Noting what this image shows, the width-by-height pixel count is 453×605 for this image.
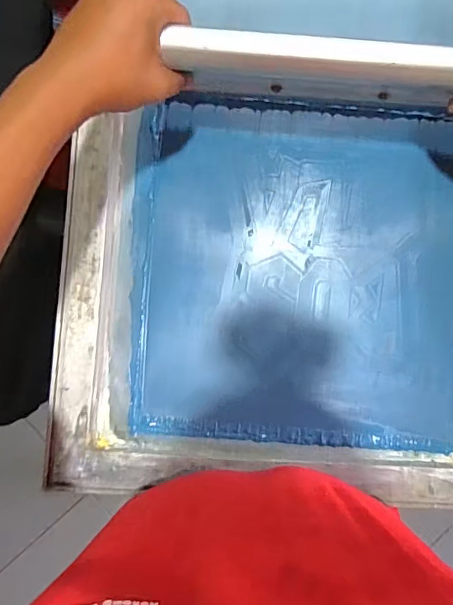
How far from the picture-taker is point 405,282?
1.623 ft

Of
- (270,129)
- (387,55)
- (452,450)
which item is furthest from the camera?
(270,129)

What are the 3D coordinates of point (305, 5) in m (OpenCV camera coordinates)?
(0.091, -0.329, 0.527)

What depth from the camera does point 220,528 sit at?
32.6 centimetres

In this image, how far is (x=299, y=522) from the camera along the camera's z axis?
0.325 meters

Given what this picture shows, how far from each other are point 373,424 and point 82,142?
0.417 metres

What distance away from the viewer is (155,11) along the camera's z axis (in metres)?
0.358

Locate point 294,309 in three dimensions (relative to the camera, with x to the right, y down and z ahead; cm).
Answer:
(7.5, 0.9, 49.6)

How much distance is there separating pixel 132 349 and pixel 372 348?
0.255 m

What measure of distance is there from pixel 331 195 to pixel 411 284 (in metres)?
0.131

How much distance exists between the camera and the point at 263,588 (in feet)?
0.840

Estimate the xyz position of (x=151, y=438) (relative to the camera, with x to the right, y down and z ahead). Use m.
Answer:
(-0.075, 0.144, 0.502)

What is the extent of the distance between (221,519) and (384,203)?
0.360 metres

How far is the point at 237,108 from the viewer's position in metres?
0.523

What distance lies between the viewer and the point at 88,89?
1.102 feet

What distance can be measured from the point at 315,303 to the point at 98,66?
0.291 meters

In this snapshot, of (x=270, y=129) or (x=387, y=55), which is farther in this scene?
(x=270, y=129)

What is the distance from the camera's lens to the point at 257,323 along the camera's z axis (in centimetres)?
49.7

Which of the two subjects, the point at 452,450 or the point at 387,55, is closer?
the point at 387,55

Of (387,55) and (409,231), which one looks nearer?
(387,55)

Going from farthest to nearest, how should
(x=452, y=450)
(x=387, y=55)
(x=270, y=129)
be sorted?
(x=270, y=129), (x=452, y=450), (x=387, y=55)

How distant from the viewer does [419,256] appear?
0.496m
